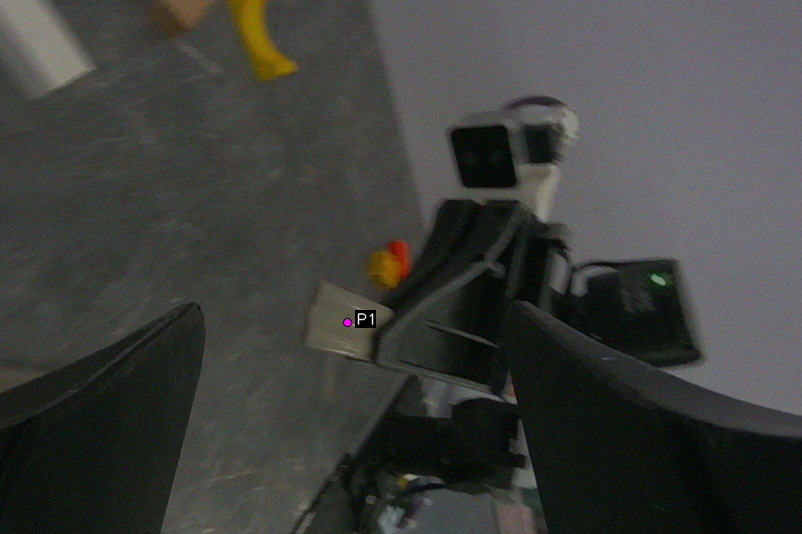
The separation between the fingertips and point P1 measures 5.2 centimetres.
